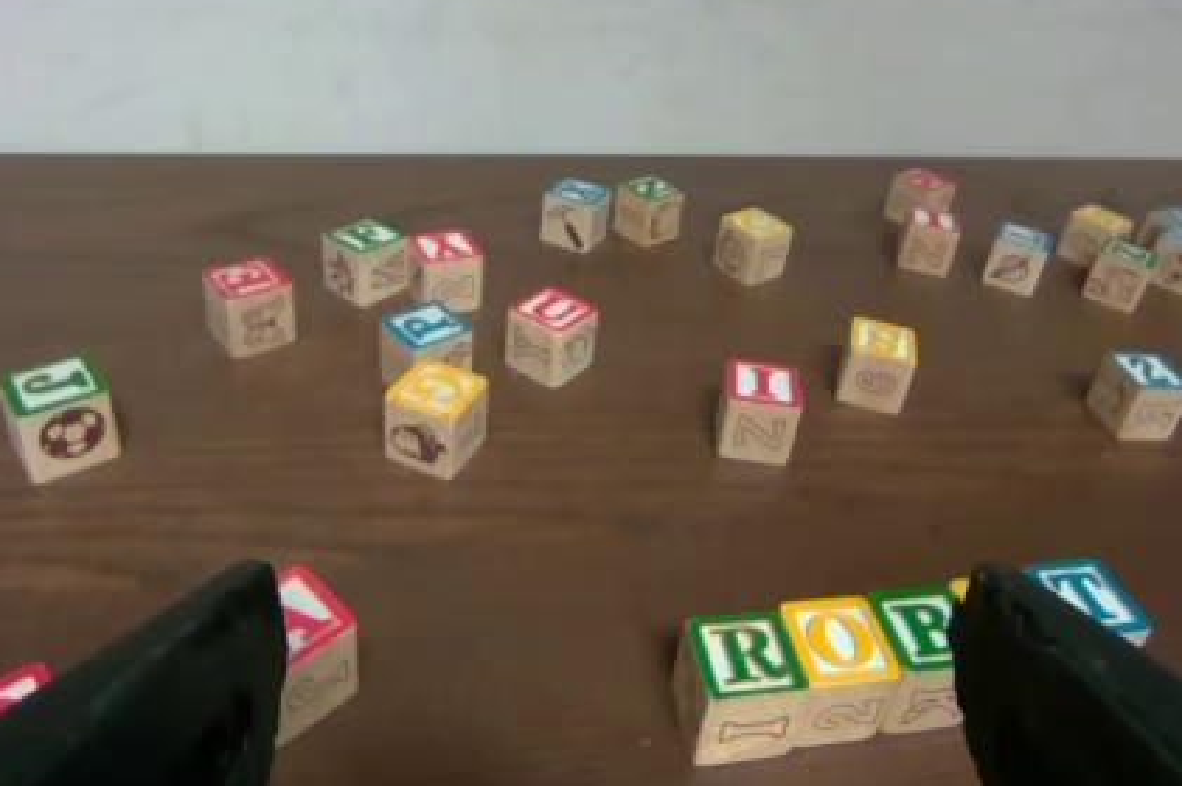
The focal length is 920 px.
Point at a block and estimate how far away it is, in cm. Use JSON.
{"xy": [54, 397], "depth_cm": 32.0}
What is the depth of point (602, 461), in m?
0.370
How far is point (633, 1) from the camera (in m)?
0.603
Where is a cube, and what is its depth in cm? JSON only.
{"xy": [1141, 397], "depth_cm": 41.2}
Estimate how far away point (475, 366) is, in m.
0.418
